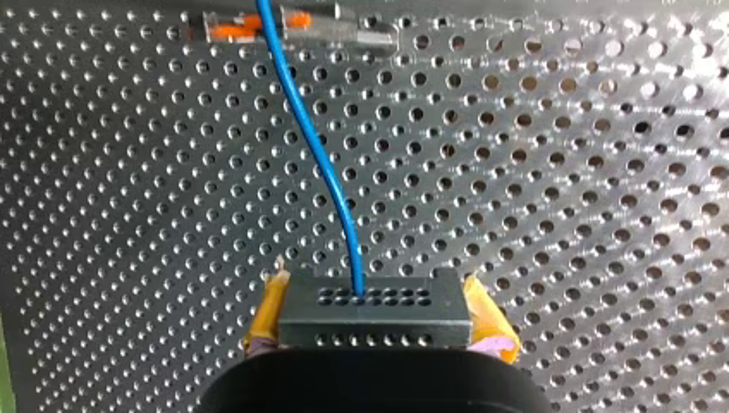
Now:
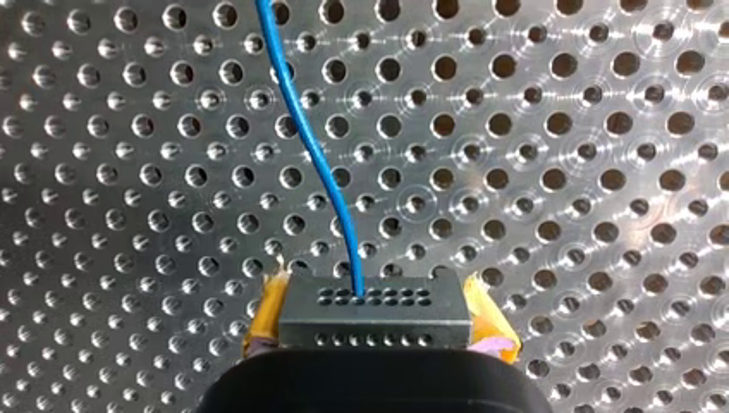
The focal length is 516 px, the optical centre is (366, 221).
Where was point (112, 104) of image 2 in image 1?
[249, 234]
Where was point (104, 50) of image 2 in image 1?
[248, 206]
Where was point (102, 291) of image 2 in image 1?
[227, 336]
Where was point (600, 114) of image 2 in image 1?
[527, 282]
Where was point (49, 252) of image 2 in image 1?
[198, 309]
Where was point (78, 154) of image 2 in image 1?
[225, 257]
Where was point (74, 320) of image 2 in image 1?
[207, 350]
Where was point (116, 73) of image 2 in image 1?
[254, 219]
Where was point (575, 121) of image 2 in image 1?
[512, 284]
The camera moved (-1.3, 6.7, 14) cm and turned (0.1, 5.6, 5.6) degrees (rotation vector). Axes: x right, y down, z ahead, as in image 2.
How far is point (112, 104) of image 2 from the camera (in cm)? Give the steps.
In image 1: (249, 234)
Lens distortion: small
Corrected for the turn = (249, 234) rotated by (-0.1, -5.6, -5.6) degrees = (197, 249)
Parallax in y = 249 - 104 = 145 px
Pixels from centre = 249 - 221 = 28 px
Depth = (focal length * move down - pixels from centre * move ahead) / parallax = (516 * 6.7 - 28 * 14) / 145 = (3457.2 - 392) / 145 = 3065.2 / 145 = 21.1 cm
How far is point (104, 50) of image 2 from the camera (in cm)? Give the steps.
In image 1: (248, 206)
Lens distortion: small
Corrected for the turn = (248, 206) rotated by (-0.1, -5.6, -5.6) degrees = (193, 221)
Parallax in y = 221 - 50 = 171 px
Pixels from centre = 221 - 221 = 0 px
Depth = (focal length * move down - pixels from centre * move ahead) / parallax = (516 * 6.7 - 0 * 14) / 171 = (3457.2 - 0) / 171 = 3457.2 / 171 = 20.2 cm
